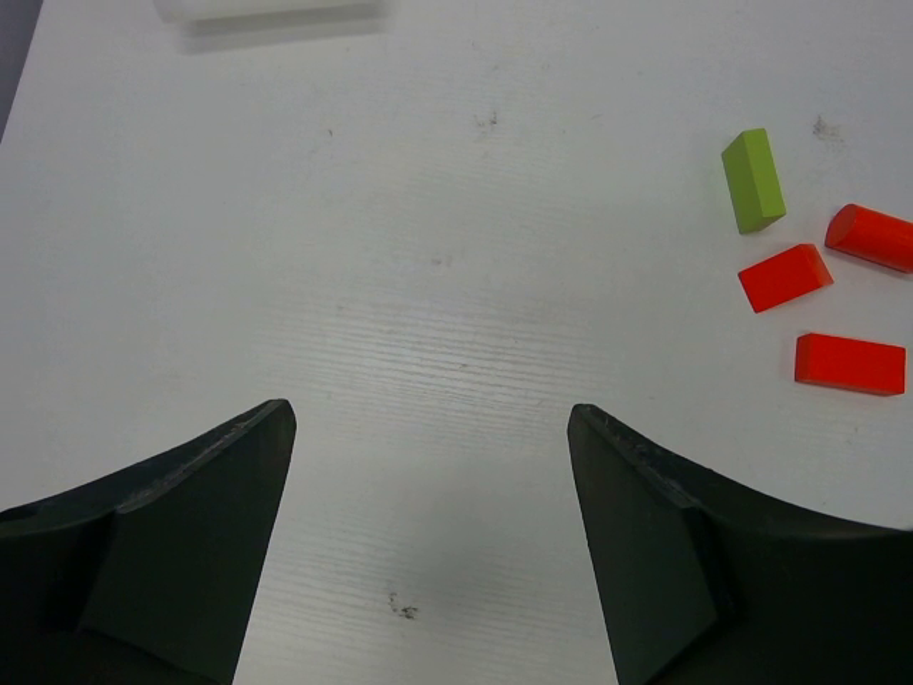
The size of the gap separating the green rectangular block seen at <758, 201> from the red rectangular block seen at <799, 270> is 16 millimeters.
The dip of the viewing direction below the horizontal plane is 80°.
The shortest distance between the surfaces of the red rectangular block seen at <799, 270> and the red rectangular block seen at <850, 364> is 20 millimeters.
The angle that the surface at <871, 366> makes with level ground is 0°.
